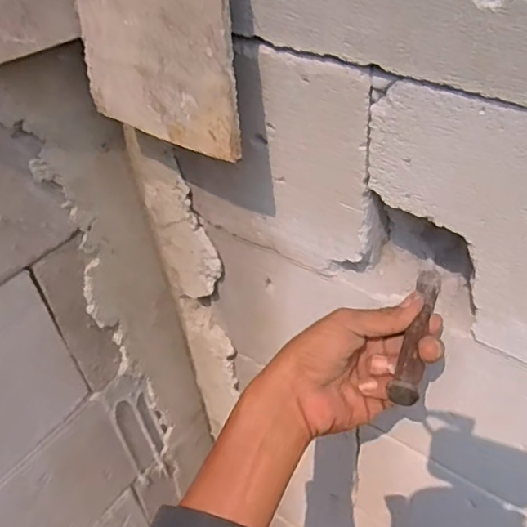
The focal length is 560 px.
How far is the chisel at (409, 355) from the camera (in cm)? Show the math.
Edge pixels: (428, 269), (399, 406)
Physical size ≈ 10.8 cm
Apparent size = √((428 − 399)² + (406 − 269)²) = 140 px
Depth = focal length × physical size / apparent size = 560 × 10.8 / 140 = 43.2 cm
